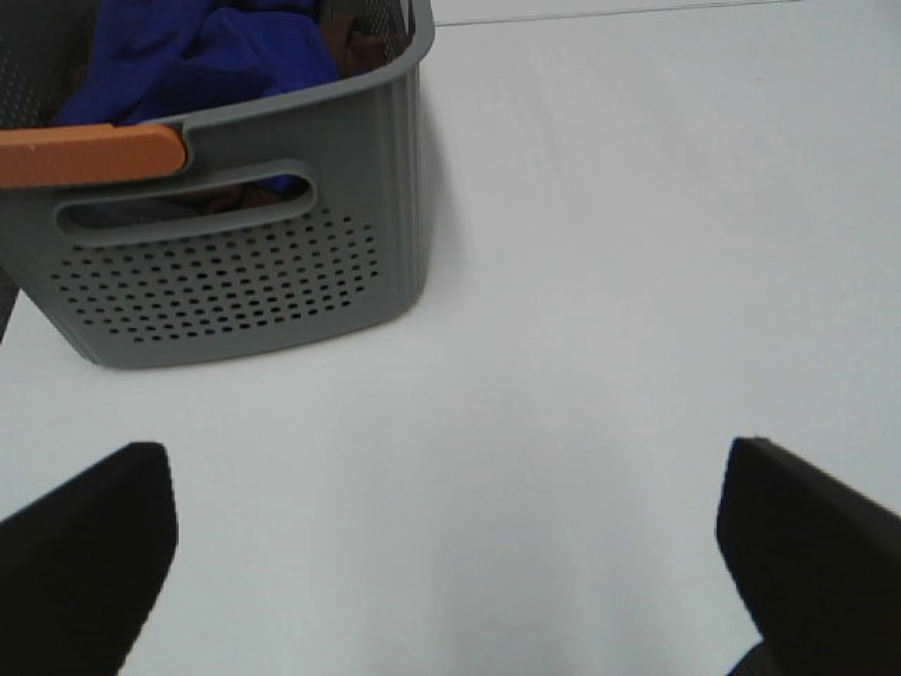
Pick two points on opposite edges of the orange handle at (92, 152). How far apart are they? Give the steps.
Actual span ≈ 2.6 cm
Edge pixels: (91, 126), (94, 185)
Span in the image = √((94 − 91)² + (185 − 126)²) = 59 px
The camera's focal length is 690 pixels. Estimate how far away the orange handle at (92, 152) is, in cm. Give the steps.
Depth = focal length × actual span / span in the image = 690 × 2.6 / 59 = 30.4 cm
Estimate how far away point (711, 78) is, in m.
0.626
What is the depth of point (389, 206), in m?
0.377
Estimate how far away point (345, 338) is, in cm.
46.0
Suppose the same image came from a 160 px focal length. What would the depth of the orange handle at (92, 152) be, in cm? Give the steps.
Depth = focal length × actual span / span in the image = 160 × 2.6 / 59 = 7.1 cm
